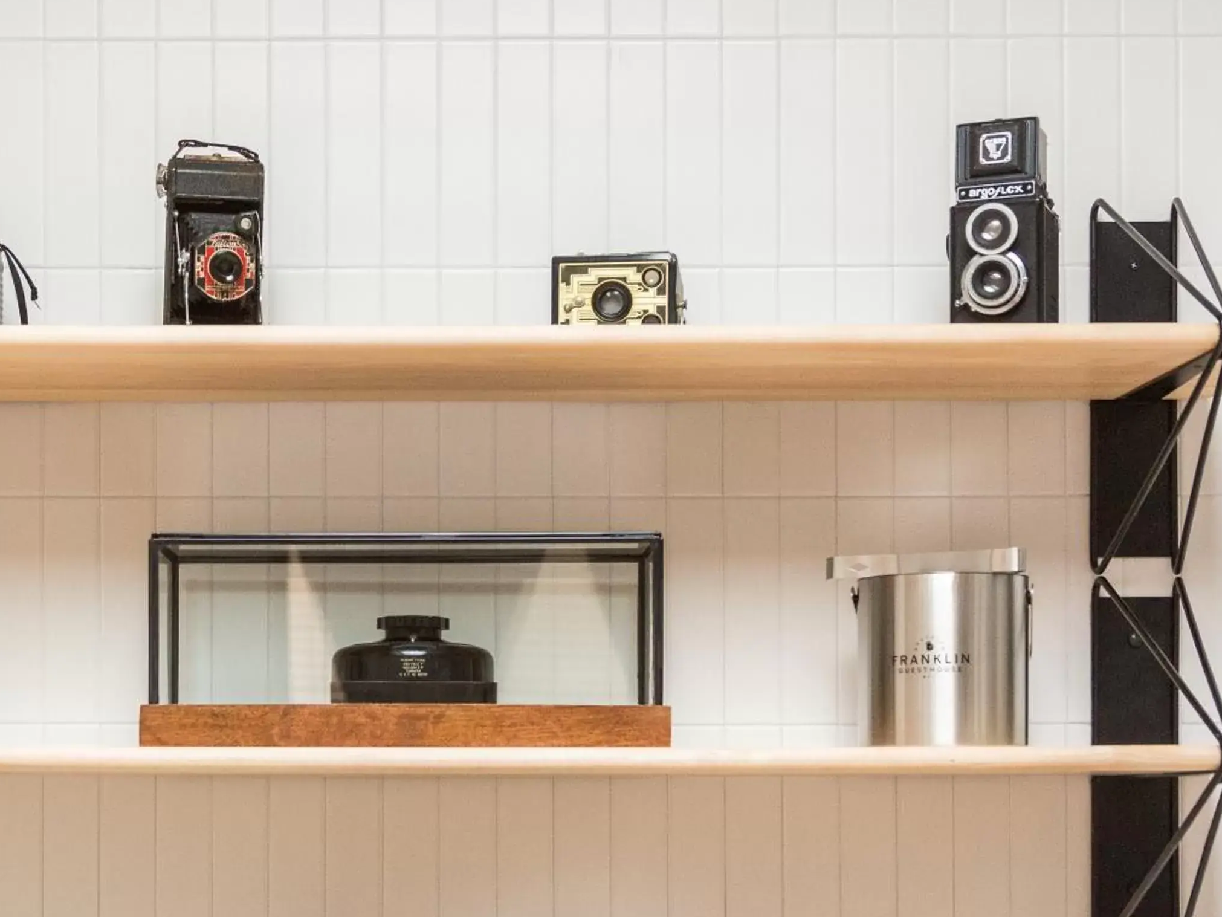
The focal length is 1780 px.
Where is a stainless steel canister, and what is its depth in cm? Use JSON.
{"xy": [943, 645], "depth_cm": 139.5}
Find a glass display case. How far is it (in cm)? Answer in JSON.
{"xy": [395, 616], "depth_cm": 141.2}
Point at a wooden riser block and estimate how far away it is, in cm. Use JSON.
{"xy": [399, 725], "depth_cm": 137.4}
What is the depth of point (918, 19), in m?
1.560
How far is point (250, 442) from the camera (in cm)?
155.6
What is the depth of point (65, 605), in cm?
155.1
